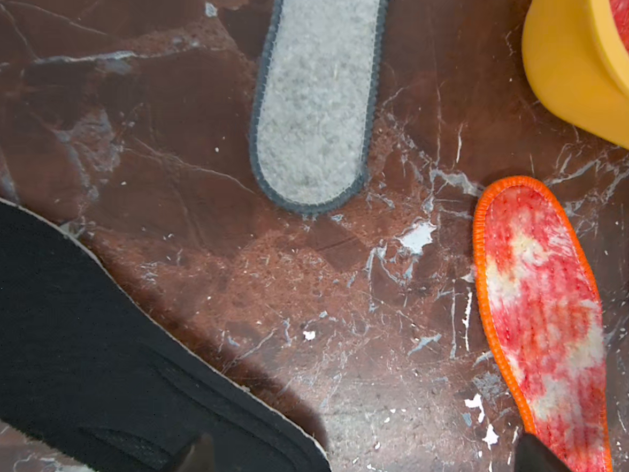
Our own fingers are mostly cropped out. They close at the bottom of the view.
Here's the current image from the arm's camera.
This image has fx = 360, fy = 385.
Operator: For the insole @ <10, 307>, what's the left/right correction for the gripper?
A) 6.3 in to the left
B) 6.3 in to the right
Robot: A
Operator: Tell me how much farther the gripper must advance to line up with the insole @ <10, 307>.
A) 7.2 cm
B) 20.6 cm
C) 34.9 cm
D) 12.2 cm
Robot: A
